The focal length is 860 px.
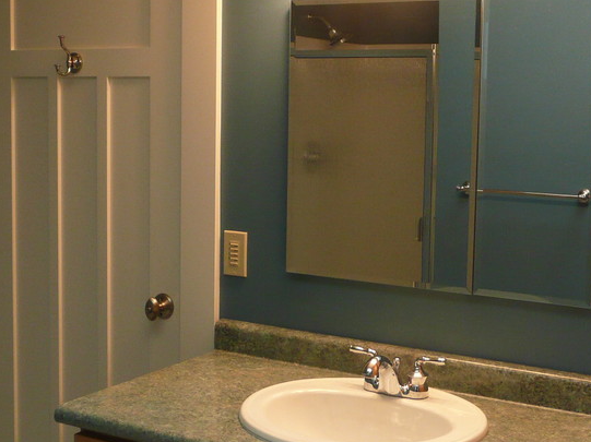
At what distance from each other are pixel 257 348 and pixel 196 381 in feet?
0.79

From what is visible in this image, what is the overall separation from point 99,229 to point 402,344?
0.97m

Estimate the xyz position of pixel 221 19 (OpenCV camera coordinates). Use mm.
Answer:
(-187, -514, 2194)

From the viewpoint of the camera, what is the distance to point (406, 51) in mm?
1909

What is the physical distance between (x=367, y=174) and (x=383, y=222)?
0.12 m

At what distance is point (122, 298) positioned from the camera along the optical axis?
2.47 meters

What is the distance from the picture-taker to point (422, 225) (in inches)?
76.2

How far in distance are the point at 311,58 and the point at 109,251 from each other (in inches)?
33.5

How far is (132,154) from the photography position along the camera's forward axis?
7.91 ft

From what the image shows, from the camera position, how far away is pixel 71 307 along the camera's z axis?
8.47ft

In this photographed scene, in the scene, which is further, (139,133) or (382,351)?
(139,133)

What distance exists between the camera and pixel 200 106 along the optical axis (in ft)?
7.34

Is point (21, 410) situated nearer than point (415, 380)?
No

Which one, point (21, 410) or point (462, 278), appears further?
point (21, 410)

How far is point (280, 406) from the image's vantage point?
1.85m

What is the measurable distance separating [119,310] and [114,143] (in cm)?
47

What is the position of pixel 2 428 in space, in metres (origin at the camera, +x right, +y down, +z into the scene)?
(-0.90, 0.64, 2.77)

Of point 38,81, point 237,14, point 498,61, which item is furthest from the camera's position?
point 38,81

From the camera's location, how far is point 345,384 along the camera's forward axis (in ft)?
6.29

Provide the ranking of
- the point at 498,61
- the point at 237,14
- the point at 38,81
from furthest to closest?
1. the point at 38,81
2. the point at 237,14
3. the point at 498,61

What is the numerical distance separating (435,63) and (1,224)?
1505 mm

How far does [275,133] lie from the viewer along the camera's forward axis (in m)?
2.16

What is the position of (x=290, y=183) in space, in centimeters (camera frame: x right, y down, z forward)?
(-1, -9, 213)
